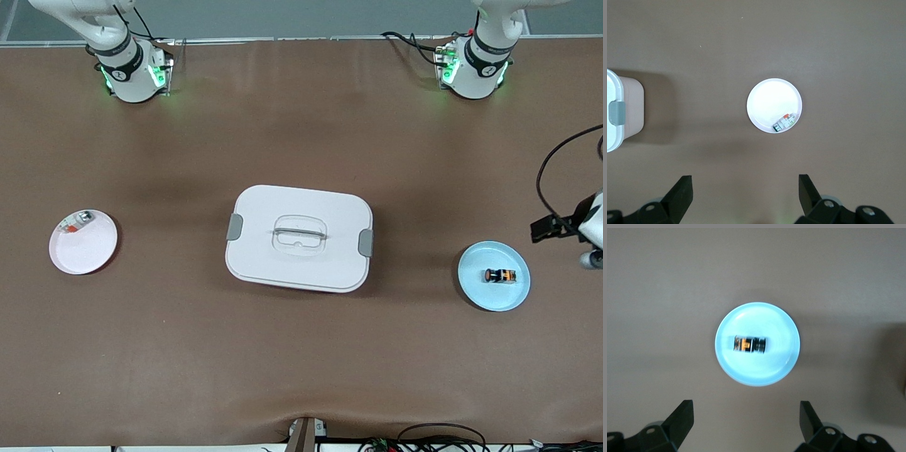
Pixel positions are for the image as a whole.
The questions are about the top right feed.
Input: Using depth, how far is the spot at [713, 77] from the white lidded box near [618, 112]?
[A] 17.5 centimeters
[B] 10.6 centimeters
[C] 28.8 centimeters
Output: C
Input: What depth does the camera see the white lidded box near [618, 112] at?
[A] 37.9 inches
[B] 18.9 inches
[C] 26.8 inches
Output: B
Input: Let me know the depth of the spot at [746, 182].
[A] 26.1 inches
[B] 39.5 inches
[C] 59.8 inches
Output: A
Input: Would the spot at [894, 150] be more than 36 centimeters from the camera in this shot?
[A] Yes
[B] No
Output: A
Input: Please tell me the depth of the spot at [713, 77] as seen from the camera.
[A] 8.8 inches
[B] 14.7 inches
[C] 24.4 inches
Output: C
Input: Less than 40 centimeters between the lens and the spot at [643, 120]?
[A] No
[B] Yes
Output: A
